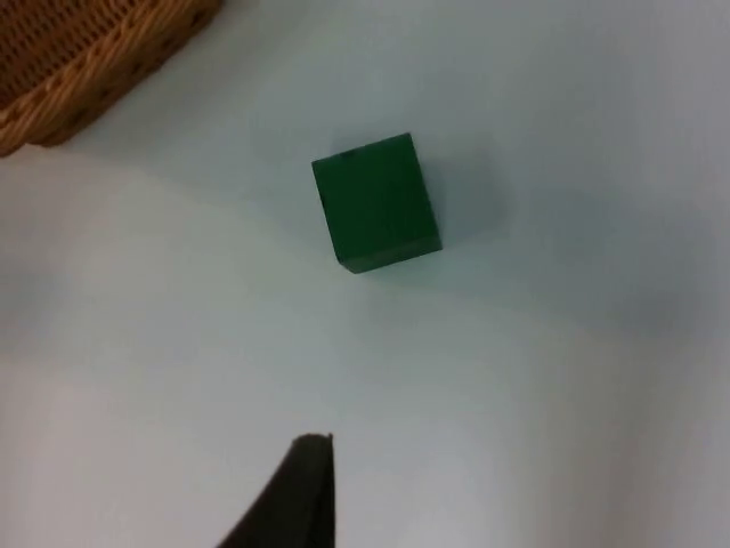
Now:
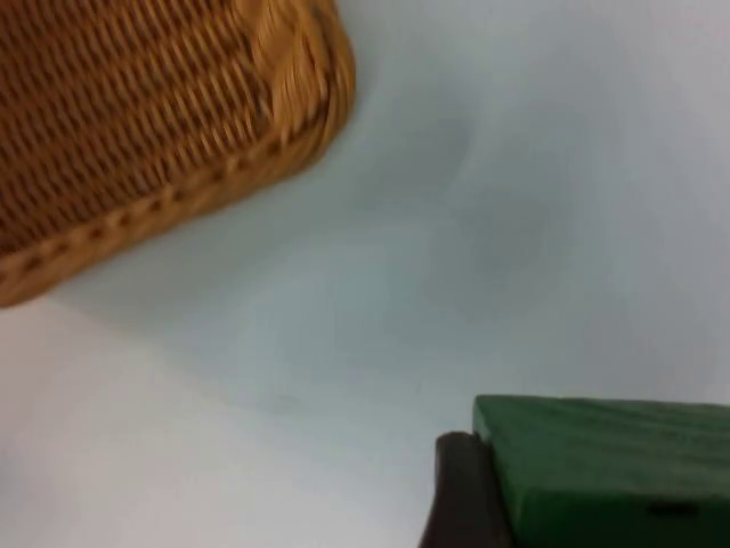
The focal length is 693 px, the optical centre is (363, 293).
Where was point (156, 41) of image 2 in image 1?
out of view
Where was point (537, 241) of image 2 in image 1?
[430, 30]
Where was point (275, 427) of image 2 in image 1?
[256, 217]
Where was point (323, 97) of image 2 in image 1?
out of view
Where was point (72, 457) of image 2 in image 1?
[114, 269]
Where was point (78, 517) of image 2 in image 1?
[127, 310]
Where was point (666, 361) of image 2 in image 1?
[547, 100]
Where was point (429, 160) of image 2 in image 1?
out of view
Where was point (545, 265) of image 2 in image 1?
[439, 48]
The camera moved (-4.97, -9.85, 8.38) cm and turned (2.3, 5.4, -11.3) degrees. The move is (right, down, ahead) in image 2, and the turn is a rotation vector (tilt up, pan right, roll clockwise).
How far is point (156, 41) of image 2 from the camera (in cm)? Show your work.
Same point in image 1: out of view, so can't triangulate
Depth by eye ~ 30.7 cm
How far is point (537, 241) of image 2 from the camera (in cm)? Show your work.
Same point in image 1: (430, 30)
Lens distortion: small
With the camera's turn undone = (430, 30) rotated by (-2.3, -5.4, 11.3) degrees = (411, 75)
Parallax in y = 75 - 241 = -166 px
Pixels from centre = 75 - 293 = -218 px
Depth = (focal length * move down - pixels from centre * move ahead) / parallax = (693 * (-9.85) - (-218) * 8.38) / (-166) = (-6826.05 - (-1826.84)) / (-166) = -4999.21 / (-166) = 30.1 cm
